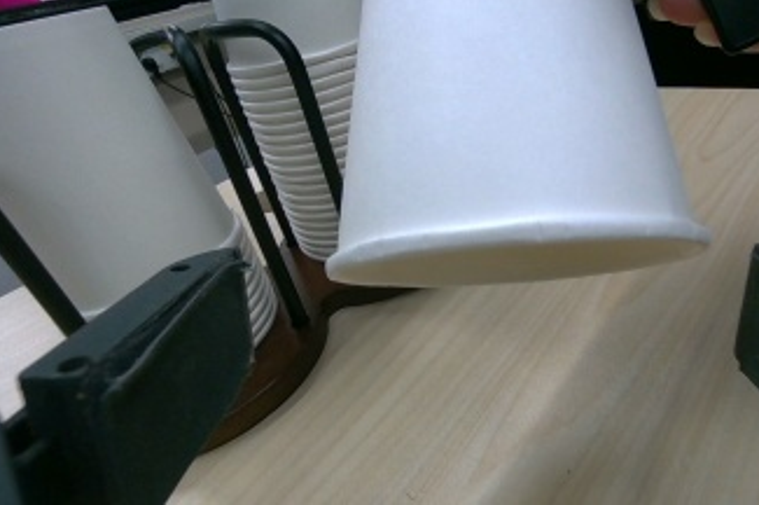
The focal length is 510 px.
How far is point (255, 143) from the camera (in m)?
0.246
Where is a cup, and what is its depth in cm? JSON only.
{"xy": [507, 108], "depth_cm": 8.3}
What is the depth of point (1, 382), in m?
0.242
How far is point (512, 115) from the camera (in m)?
0.082
